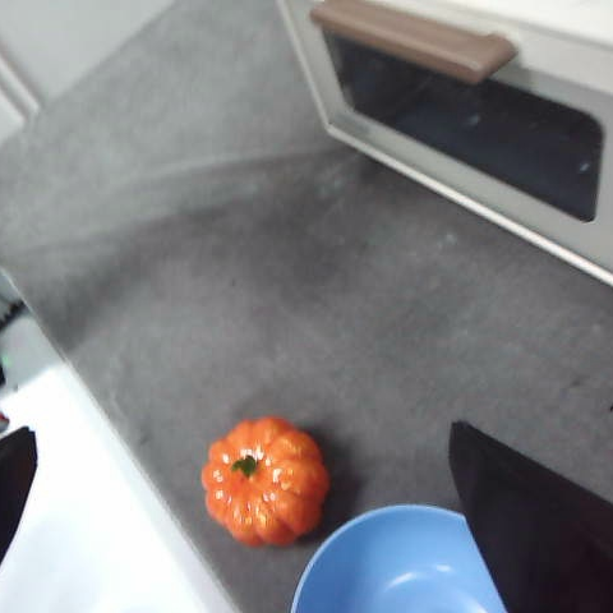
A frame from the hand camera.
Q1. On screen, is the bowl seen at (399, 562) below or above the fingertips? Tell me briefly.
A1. The bowl seen at (399, 562) appears below the fingertips in the picture.

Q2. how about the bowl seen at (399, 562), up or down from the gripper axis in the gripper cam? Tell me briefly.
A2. Down, as the camera sees it.

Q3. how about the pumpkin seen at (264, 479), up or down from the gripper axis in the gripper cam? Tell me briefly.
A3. Down, as the camera sees it.

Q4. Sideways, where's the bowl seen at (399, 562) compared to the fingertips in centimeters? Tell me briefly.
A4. 9.1 cm right, more or less.

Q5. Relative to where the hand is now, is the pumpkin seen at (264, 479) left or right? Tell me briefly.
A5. Easy: right.

